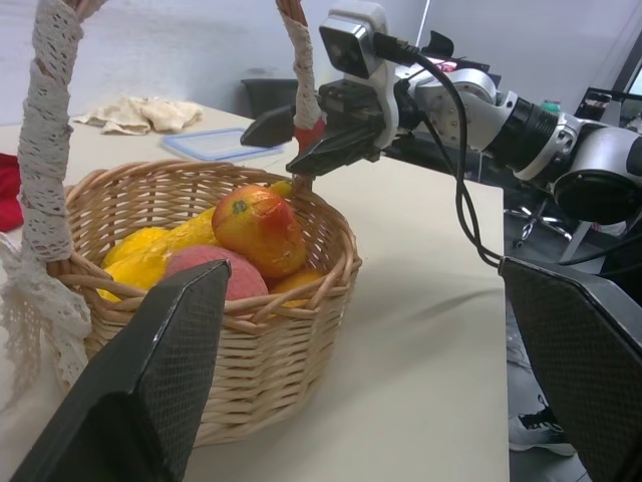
Operator: Measure the straight-line distance from the spot at (189, 287) to the spot at (330, 279).
A) 9cm B) 15cm
Robot: B) 15cm
Operator: Measure the straight-line distance from the spot at (318, 211) to the spot at (17, 441).
A) 41cm B) 73cm C) 23cm D) 13cm
Robot: C) 23cm
Operator: Measure the straight-line distance from the spot at (243, 266) to the spot at (457, 74).
A) 15cm B) 25cm
Robot: B) 25cm
Operator: Which of the spot at (17, 441) and the spot at (189, 287) is the camera farther from?
A) the spot at (189, 287) B) the spot at (17, 441)
Robot: B) the spot at (17, 441)
Operator: How far is the spot at (243, 266) from where the picture was taken?
A) 41cm B) 76cm C) 140cm D) 23cm
Robot: D) 23cm
Operator: From the camera, how far is the spot at (318, 211)?
A) 80cm B) 30cm C) 130cm D) 49cm
Robot: B) 30cm
